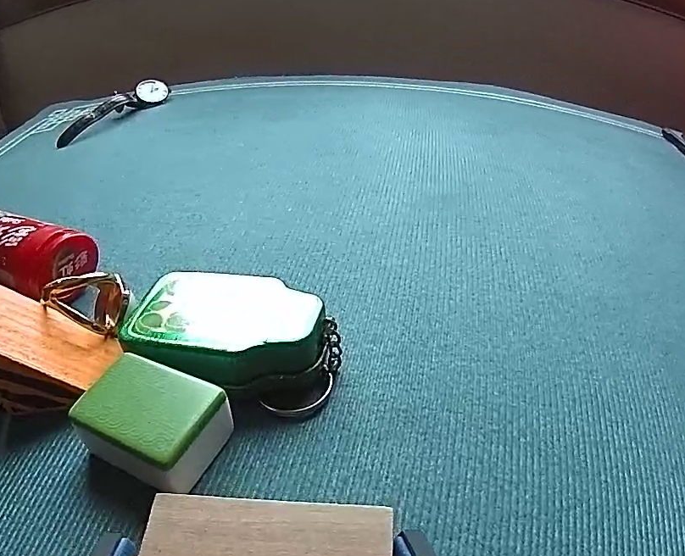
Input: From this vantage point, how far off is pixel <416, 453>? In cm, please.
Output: About 14.3 cm
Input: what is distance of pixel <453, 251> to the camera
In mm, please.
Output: About 227 mm
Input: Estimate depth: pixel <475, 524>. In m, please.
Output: About 0.124 m
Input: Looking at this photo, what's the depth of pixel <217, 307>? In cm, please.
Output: About 16.3 cm
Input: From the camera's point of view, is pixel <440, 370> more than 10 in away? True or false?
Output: False
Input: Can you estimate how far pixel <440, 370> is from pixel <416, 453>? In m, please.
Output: About 0.034 m
